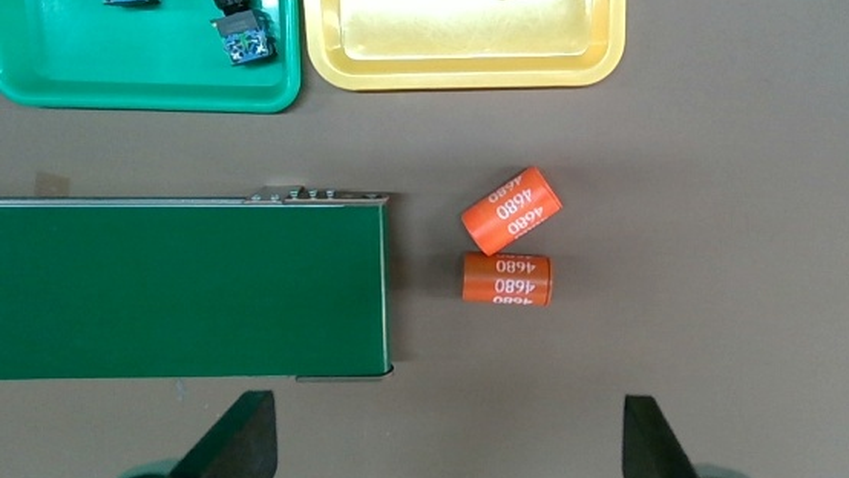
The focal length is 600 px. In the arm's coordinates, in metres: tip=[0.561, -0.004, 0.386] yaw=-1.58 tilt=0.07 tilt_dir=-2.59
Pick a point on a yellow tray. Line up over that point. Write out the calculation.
Yellow tray: at (383, 31)
Where the gripper would land: (461, 184)
Error right in the image: about -0.065 m
Error up in the image: about 0.137 m
Image right, in the arm's axes = (cos(yaw), sin(yaw)) = (cos(-1.58), sin(-1.58)) = (-0.009, -1.000)
Image up, in the arm's axes = (-sin(yaw), cos(yaw)) = (1.000, -0.009)
Move = error right * image right + error up * image up = -0.065 * (-0.009, -1.000) + 0.137 * (1.000, -0.009) = (0.138, 0.064) m
Target = tip + move = (0.561, -0.004) + (0.138, 0.064) = (0.699, 0.060) m
Distance to move = sqrt(0.138^2 + 0.064^2) = 0.152 m
Already lined up (within 0.02 m)? 0.152 >= 0.02, so no
